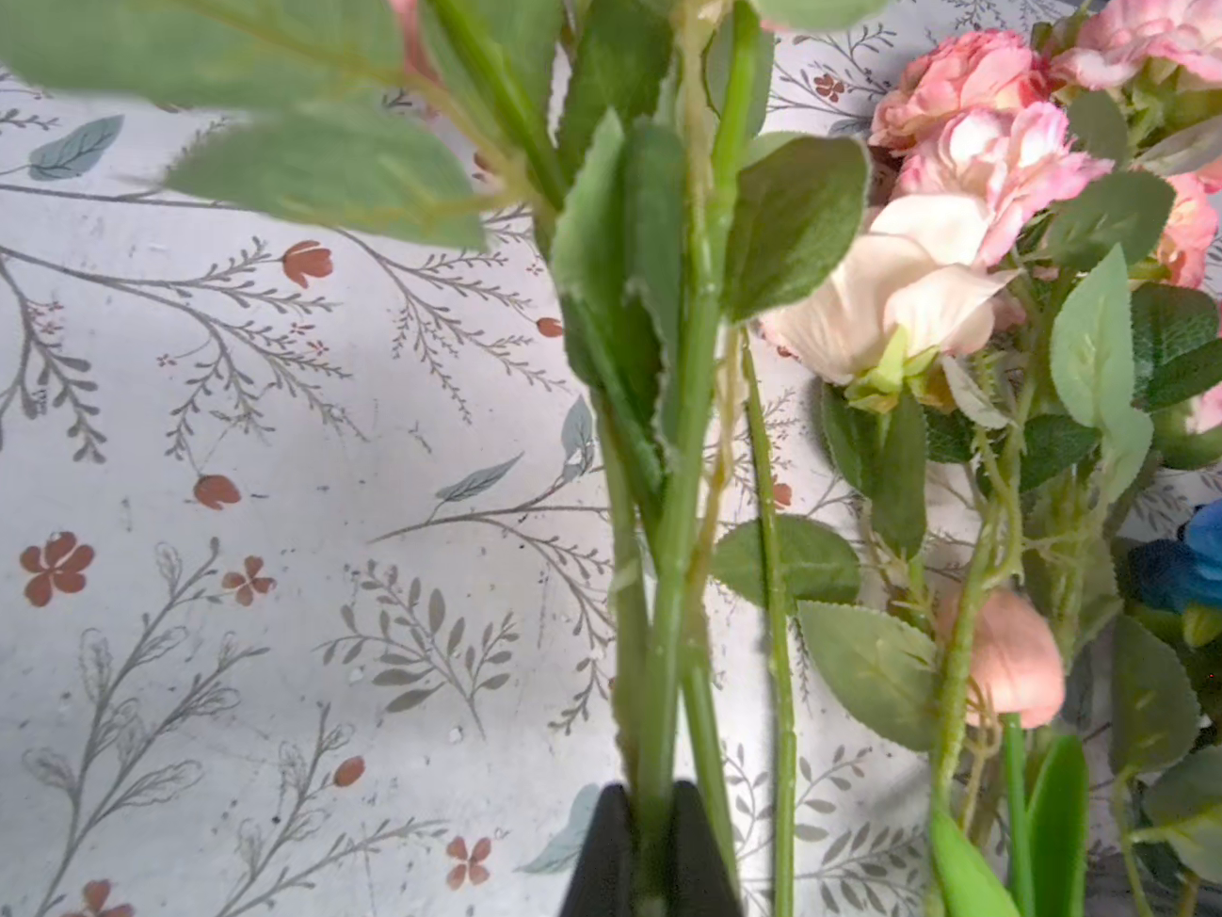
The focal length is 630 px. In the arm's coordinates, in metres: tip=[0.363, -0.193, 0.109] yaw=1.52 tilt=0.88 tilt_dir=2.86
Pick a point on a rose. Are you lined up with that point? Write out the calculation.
Rose: at (980, 70)
Spot straight below the gripper: (558, 772)
Offset right in the picture ≈ 0.139 m
Offset up in the picture ≈ 0.223 m
Picture right, in the arm's axes = (cos(yaw), sin(yaw)) = (cos(1.52), sin(1.52)) = (0.051, 0.999)
Picture up, in the arm's axes = (-sin(yaw), cos(yaw)) = (-0.999, 0.051)
Move = offset right · picture right + offset up · picture up = 0.139 · (0.051, 0.999) + 0.223 · (-0.999, 0.051) = (-0.216, 0.150) m
Goal = tip + move = (0.363, -0.193) + (-0.216, 0.150) = (0.147, -0.043) m
Distance to move = √((-0.216)² + 0.150²) = 0.263 m
Lined up (within 0.02 m)? 0.263 ≥ 0.02, so no
